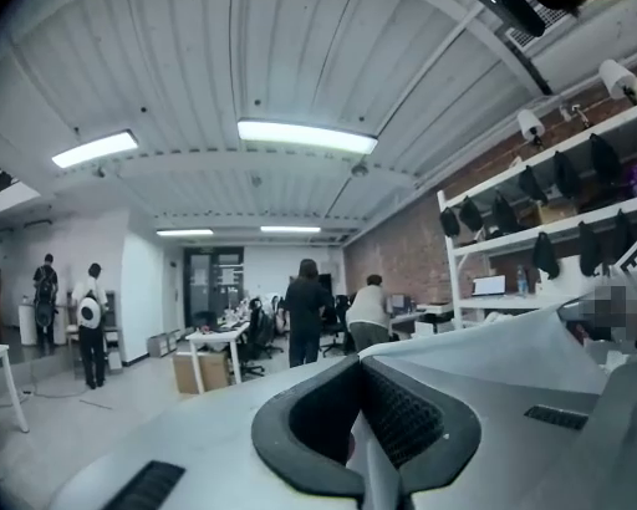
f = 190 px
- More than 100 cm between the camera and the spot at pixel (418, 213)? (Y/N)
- Y.
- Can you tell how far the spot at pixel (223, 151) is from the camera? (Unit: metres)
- 2.099 m from the camera.
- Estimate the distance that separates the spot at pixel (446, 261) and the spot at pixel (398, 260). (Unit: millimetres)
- They're about 1051 mm apart.
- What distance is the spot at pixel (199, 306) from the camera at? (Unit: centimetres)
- About 467.7 cm from the camera.
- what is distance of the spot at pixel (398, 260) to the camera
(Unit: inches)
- About 120.3 in from the camera.
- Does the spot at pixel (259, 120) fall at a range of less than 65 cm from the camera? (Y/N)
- N.
